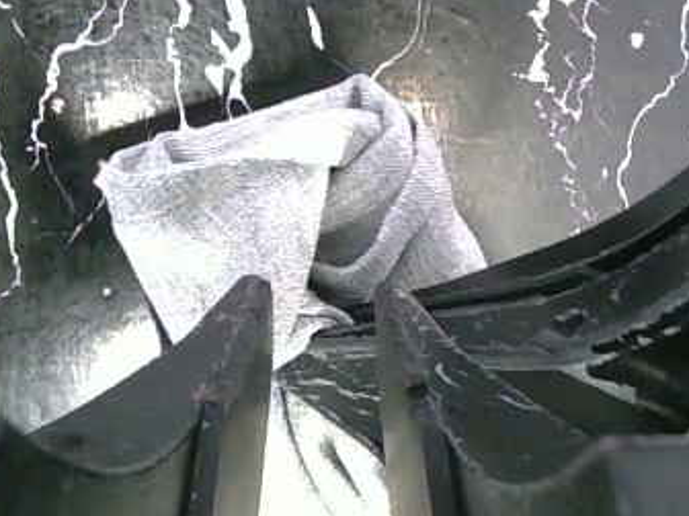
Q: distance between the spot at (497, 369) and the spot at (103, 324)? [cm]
9.5 cm.
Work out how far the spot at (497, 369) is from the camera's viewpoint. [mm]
129 mm.
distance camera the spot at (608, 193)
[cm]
23.8 cm.
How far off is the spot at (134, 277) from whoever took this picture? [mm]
182 mm.
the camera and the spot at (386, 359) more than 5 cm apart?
Yes.
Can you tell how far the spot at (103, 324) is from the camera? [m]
0.182 m.
